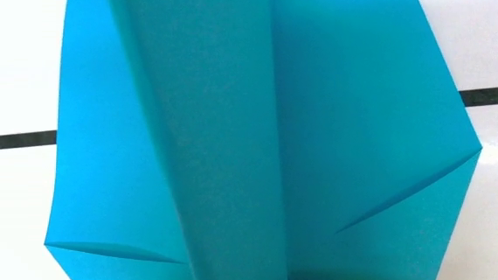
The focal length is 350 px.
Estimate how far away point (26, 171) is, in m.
0.097
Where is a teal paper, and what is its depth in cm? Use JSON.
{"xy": [265, 123], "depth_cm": 6.8}
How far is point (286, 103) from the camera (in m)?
0.077
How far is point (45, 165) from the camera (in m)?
0.096
